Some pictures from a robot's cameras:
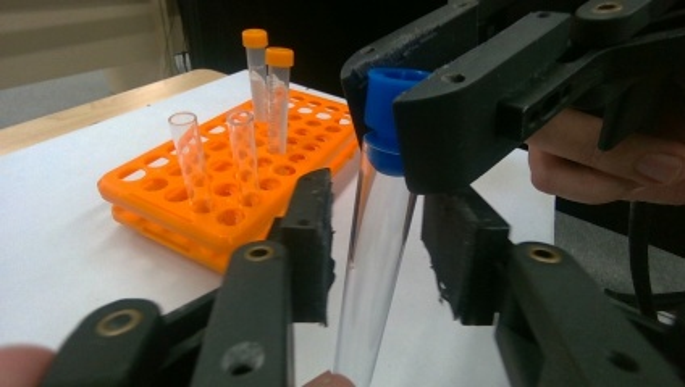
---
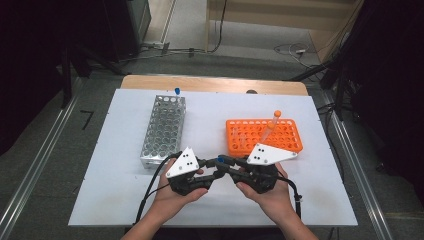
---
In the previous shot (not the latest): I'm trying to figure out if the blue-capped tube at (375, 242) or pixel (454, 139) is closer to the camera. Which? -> Pixel (454, 139) is nearer the lens.
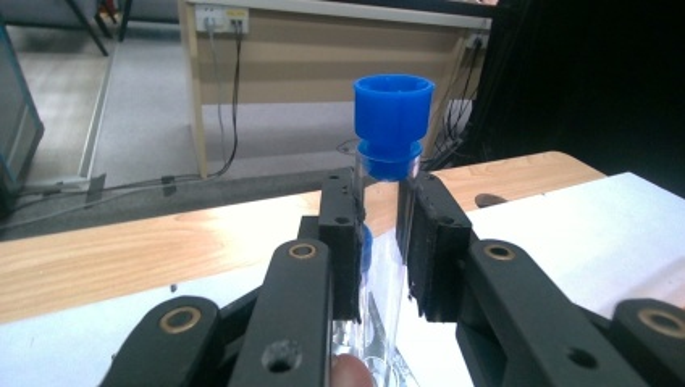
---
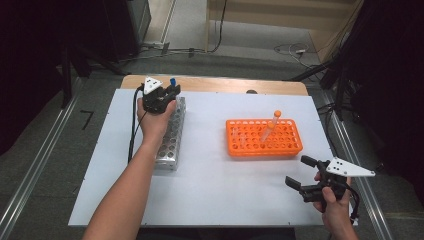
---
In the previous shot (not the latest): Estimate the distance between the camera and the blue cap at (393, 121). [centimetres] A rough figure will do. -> Close to 8 cm.
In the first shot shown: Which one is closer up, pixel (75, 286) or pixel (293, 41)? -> Closer: pixel (75, 286)
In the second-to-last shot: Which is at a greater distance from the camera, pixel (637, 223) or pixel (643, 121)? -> Pixel (643, 121) is farther.
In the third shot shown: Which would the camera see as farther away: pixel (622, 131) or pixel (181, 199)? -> The farther one is pixel (181, 199).
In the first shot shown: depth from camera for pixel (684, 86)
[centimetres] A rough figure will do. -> Around 12 cm.
